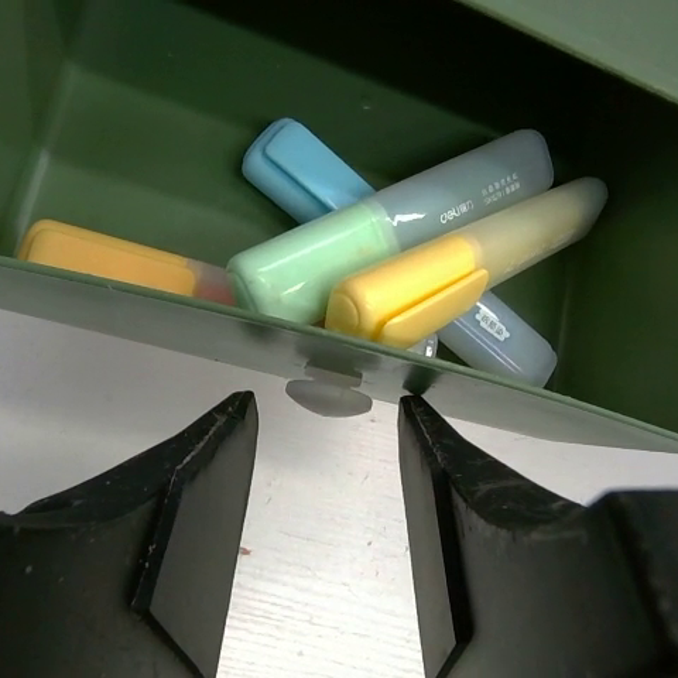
L/R of the green drawer located at (106,116) w.r.t. gripper	Left
fingertips to the green drawer located at (106,116) along approach axis	7.7 centimeters
